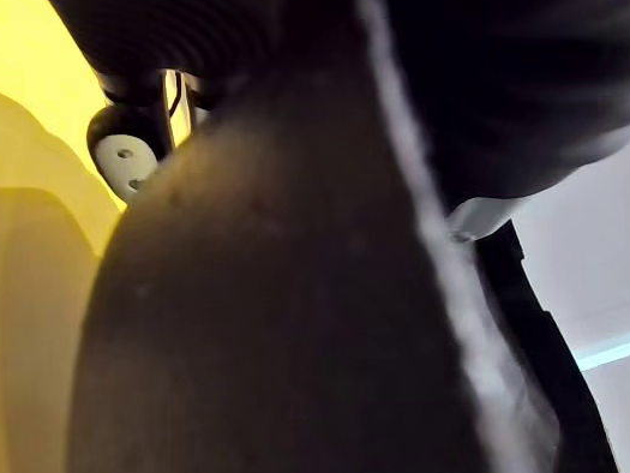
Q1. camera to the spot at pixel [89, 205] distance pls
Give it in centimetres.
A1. ~12.1 centimetres

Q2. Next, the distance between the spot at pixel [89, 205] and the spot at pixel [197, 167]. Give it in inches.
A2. ~2.5 inches

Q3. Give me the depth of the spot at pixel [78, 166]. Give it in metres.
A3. ~0.116 metres

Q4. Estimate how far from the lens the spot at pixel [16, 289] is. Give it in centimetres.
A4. ~10.1 centimetres

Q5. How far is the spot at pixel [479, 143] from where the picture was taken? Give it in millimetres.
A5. ~65 millimetres

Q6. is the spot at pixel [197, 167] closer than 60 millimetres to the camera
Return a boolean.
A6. False

